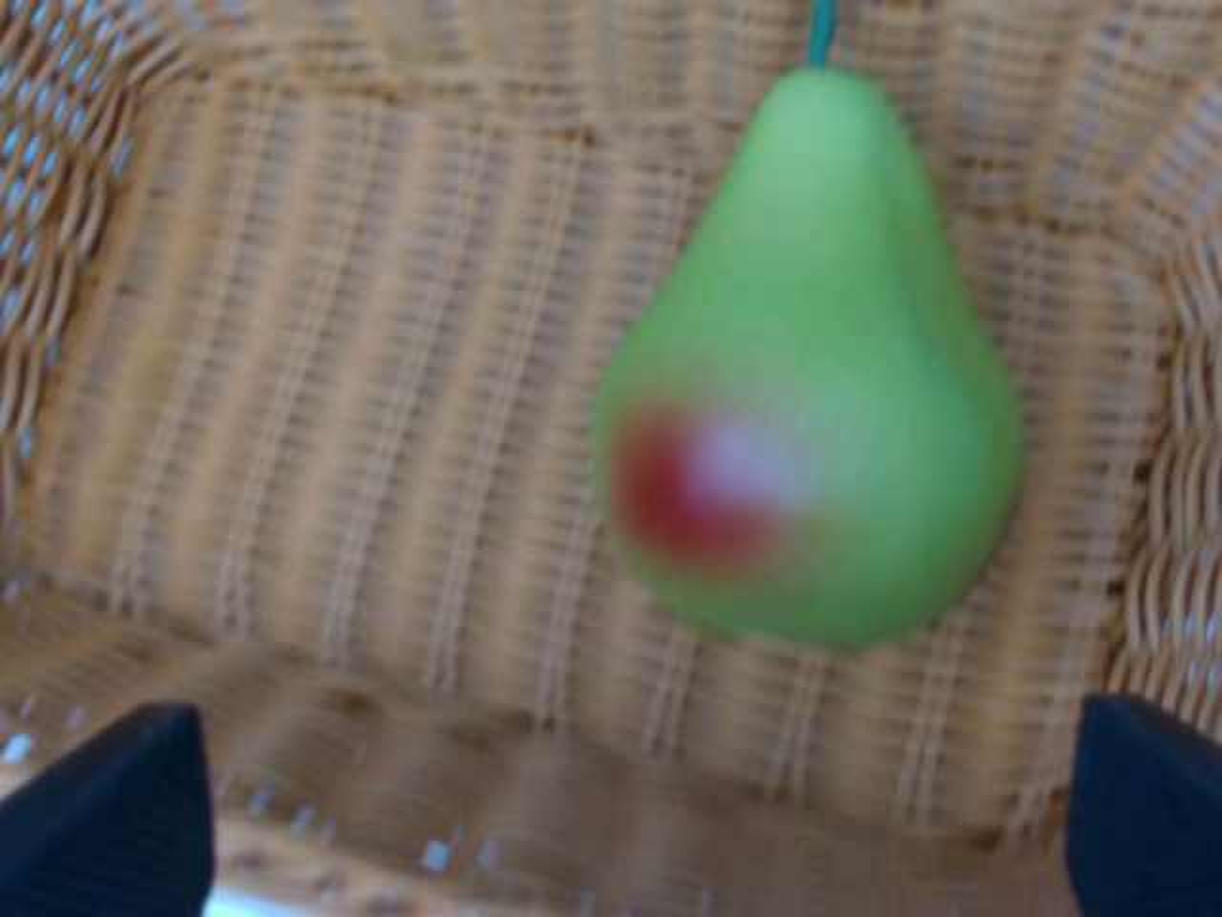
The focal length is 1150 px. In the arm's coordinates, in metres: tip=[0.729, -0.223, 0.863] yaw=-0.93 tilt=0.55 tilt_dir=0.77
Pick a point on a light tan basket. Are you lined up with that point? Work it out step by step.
Light tan basket: pixel (350, 243)
Going straight down, the gripper lands at: (677, 703)
Offset right in the image ≈ -0.071 m
Offset up in the image ≈ 0.100 m
Image right, in the arm's axes = (cos(yaw), sin(yaw)) = (cos(-0.93), sin(-0.93)) = (0.598, -0.802)
Image up, in the arm's axes = (-sin(yaw), cos(yaw)) = (0.802, 0.598)
Move = offset right · image right + offset up · image up = -0.071 · (0.598, -0.802) + 0.100 · (0.802, 0.598) = (0.038, 0.117) m
Target = tip + move = (0.729, -0.223) + (0.038, 0.117) = (0.767, -0.106) m
Length of the move = √(0.038² + 0.117²) = 0.123 m
Lined up (within 0.02 m)? 0.123 ≥ 0.02, so no
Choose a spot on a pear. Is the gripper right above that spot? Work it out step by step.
Pear: pixel (808, 419)
Going straight down, the gripper lands at: (677, 703)
Offset right in the image ≈ 0.023 m
Offset up in the image ≈ 0.045 m
Image right, in the arm's axes = (cos(yaw), sin(yaw)) = (cos(-0.93), sin(-0.93)) = (0.598, -0.802)
Image up, in the arm's axes = (-sin(yaw), cos(yaw)) = (0.802, 0.598)
Move = offset right · image right + offset up · image up = 0.023 · (0.598, -0.802) + 0.045 · (0.802, 0.598) = (0.050, 0.008) m
Target = tip + move = (0.729, -0.223) + (0.050, 0.008) = (0.779, -0.215) m
Length of the move = √(0.050² + 0.008²) = 0.051 m
Lined up (within 0.02 m)? 0.051 ≥ 0.02, so no
